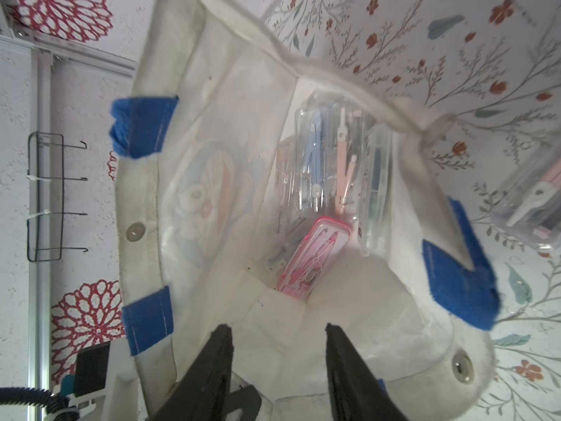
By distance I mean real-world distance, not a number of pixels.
**Question:** Let me check the distance from the spot at (485, 370) to the spot at (127, 216). Answer in a sentence.
**Answer:** They're about 24.0 centimetres apart.

**Question:** Straight-line distance, the spot at (109, 268) to the spot at (9, 363)? Tell me briefly.
**Answer:** Best guess: 21.1 centimetres.

**Question:** Less than 22 centimetres between the lens and the spot at (485, 370)? True or false?
**Answer:** True

**Question:** Between the spot at (324, 233) and the spot at (491, 155), what's the distance? Tell me briefly.
**Answer:** About 18.0 centimetres apart.

**Question:** Hey, which is nearer the camera, the spot at (468, 152) or the spot at (127, 216)? Answer in a sentence.
**Answer:** The spot at (127, 216) is closest.

**Question:** How far does the spot at (324, 233) lie from the point of view of this shot? Tell me briefly.
**Answer:** Around 30.9 centimetres.

**Question:** What's the camera's distance to the spot at (491, 155)? Answer in a sentence.
**Answer:** The spot at (491, 155) sits about 21.5 centimetres away.

